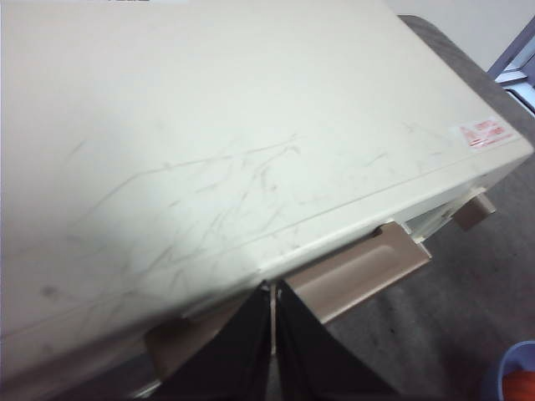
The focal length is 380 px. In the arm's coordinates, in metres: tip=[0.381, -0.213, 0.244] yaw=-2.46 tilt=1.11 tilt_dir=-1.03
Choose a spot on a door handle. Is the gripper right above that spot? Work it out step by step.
Door handle: at (359, 271)
Going straight down, the gripper lands at: (265, 293)
Gap right in the picture ≈ 0.047 m
Gap up in the picture ≈ 0.023 m
Picture right, in the arm's axes = (cos(yaw), sin(yaw)) = (cos(-2.46), sin(-2.46)) = (-0.777, -0.630)
Picture up, in the arm's axes = (-sin(yaw), cos(yaw)) = (0.630, -0.777)
Move = gap right · picture right + gap up · picture up = 0.047 · (-0.777, -0.630) + 0.023 · (0.630, -0.777) = (-0.022, -0.047) m
Goal = tip + move = (0.381, -0.213) + (-0.022, -0.047) = (0.359, -0.260) m
Distance to move = √((-0.022)² + (-0.047)²) = 0.052 m
Lined up (within 0.02 m)? 0.052 ≥ 0.02, so no
